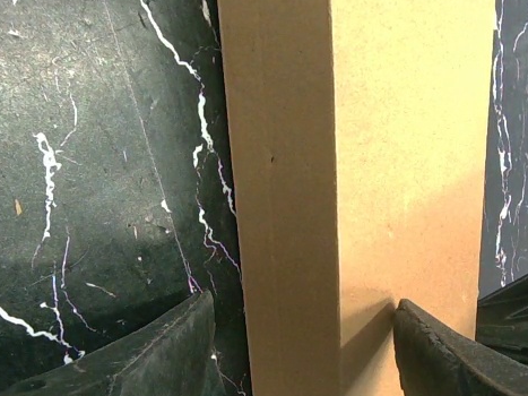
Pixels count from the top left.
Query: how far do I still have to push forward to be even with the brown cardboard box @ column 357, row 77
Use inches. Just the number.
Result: 1.1
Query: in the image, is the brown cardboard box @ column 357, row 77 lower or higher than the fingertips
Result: higher
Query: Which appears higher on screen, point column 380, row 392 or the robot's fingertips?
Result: the robot's fingertips
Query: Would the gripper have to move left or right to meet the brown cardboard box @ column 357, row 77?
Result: right
